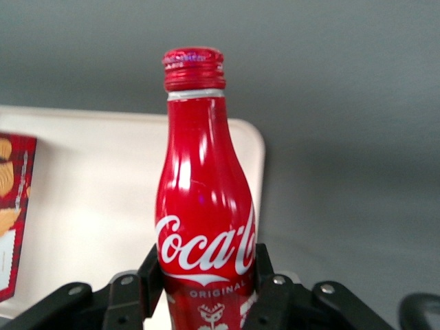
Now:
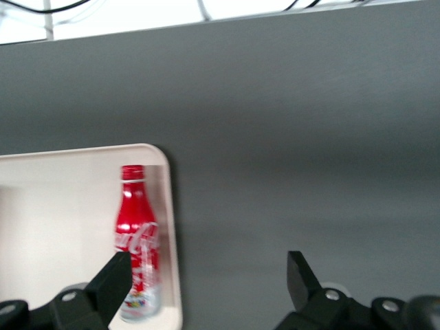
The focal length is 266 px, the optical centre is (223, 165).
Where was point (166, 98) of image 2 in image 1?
[282, 69]
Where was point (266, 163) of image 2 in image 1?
[399, 168]
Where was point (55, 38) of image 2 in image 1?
out of view
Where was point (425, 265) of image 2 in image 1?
out of view
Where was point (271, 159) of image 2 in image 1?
[408, 164]
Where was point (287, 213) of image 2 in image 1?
[418, 236]
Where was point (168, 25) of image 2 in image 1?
out of view
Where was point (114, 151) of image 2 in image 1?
hidden
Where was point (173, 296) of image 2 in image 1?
hidden
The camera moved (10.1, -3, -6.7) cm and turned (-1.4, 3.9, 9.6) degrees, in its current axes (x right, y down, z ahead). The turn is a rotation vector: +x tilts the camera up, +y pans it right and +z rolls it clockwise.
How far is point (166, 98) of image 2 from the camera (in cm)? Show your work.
In image 1: (282, 69)
Lens distortion: small
Without the rotation = (282, 69) rotated by (1.4, -3.9, -9.6) degrees = (247, 56)
Parallax in x = 247 − 166 = 81 px
Pixels from centre = 247 − 223 = 24 px
Depth = (focal length × move right − pixels from centre × move ahead) / parallax = (266 × 10.1 − 24 × (-6.7)) / 81 = (2686.6 − (-160.8)) / 81 = 2847.4 / 81 = 35.2 cm
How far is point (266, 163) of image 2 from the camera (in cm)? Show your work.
In image 1: (399, 168)
Lens distortion: small
Without the rotation = (399, 168) rotated by (1.4, -3.9, -9.6) degrees = (372, 135)
Parallax in x = 372 − 266 = 106 px
Pixels from centre = 372 − 223 = 149 px
Depth = (focal length × move right − pixels from centre × move ahead) / parallax = (266 × 10.1 − 149 × (-6.7)) / 106 = (2686.6 − (-998.3)) / 106 = 3684.9 / 106 = 34.8 cm
